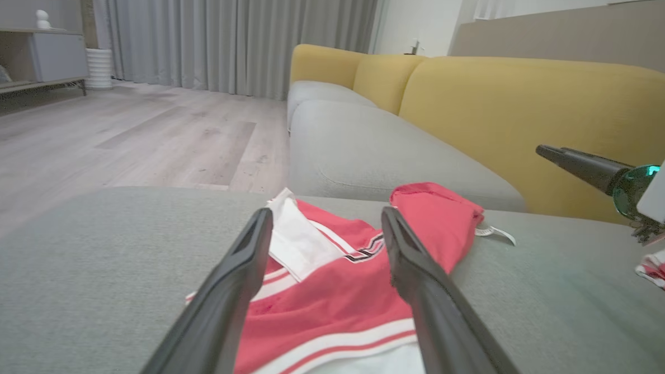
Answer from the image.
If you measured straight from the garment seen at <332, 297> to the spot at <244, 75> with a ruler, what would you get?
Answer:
Approximately 359.5 cm
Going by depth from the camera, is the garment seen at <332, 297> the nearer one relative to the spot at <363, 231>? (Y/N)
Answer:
Y
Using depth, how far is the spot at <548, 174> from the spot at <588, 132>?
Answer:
Approximately 12.5 cm
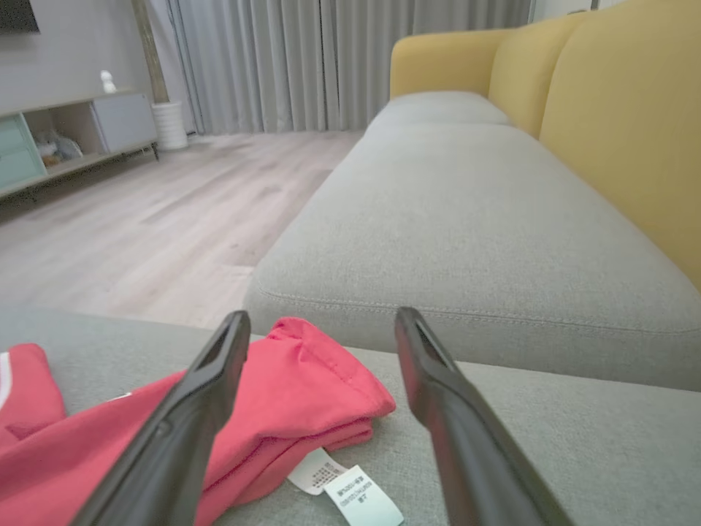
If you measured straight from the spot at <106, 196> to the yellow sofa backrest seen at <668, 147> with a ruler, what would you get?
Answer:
Approximately 231.7 cm
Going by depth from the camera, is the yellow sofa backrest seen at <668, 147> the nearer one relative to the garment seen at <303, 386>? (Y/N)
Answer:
N
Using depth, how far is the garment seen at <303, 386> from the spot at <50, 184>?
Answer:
Approximately 288.4 cm
